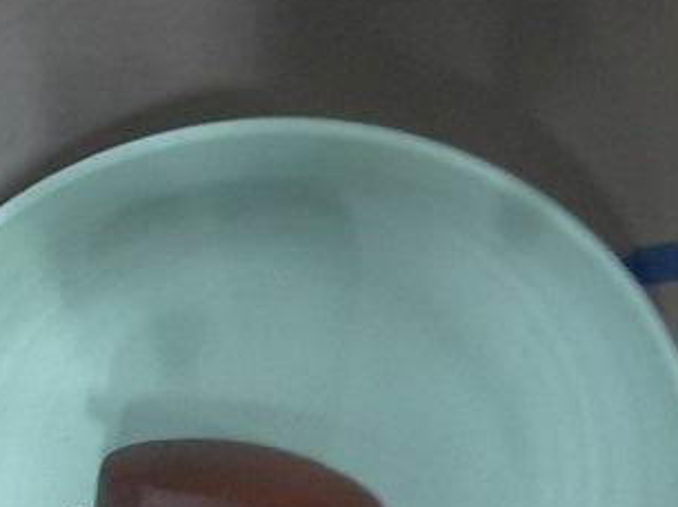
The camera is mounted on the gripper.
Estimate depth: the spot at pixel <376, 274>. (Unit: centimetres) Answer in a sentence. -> The distance from the camera to the spot at pixel <376, 274> is 24.5 centimetres.
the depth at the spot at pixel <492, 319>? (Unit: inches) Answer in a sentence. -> The spot at pixel <492, 319> is at a depth of 9.8 inches.
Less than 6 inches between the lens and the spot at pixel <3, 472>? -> nope
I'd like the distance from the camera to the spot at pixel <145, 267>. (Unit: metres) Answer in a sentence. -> The camera is separated from the spot at pixel <145, 267> by 0.235 metres.
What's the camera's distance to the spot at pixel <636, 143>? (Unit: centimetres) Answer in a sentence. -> The spot at pixel <636, 143> sits 25.6 centimetres from the camera.
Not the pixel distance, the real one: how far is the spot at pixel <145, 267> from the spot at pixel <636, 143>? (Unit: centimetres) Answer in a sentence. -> The direct distance between the spot at pixel <145, 267> and the spot at pixel <636, 143> works out to 12.1 centimetres.
